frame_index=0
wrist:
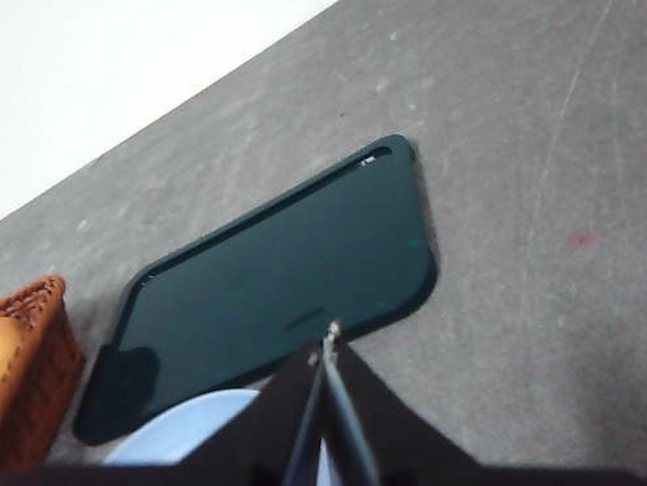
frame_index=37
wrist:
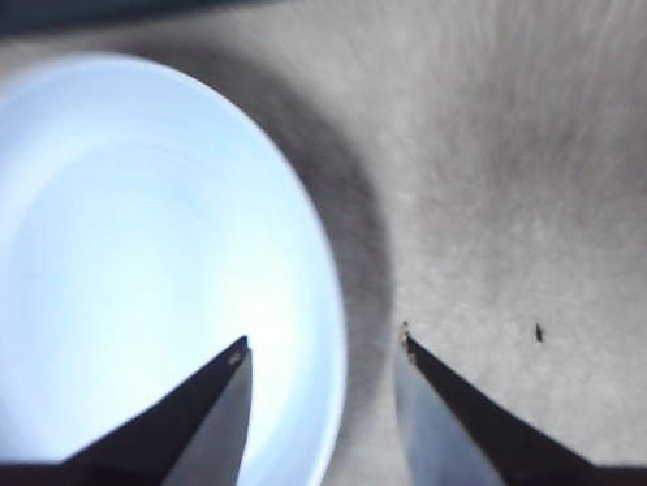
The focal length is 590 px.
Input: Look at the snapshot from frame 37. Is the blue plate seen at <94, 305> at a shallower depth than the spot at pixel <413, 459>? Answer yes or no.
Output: No.
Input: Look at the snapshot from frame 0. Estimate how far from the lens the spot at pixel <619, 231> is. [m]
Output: 0.262
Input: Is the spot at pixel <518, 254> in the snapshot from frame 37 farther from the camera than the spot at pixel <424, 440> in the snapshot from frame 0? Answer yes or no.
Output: Yes.
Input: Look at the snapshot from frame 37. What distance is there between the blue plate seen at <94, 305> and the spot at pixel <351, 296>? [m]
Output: 0.111
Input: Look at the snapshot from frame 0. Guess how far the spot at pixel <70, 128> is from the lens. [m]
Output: 0.839
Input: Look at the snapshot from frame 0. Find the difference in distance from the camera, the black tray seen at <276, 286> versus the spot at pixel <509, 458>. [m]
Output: 0.150
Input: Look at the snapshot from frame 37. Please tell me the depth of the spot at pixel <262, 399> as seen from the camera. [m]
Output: 0.219
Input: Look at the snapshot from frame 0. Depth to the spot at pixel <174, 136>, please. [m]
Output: 0.726
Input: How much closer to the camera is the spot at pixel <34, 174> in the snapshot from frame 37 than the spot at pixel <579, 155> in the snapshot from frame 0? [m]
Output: 0.058
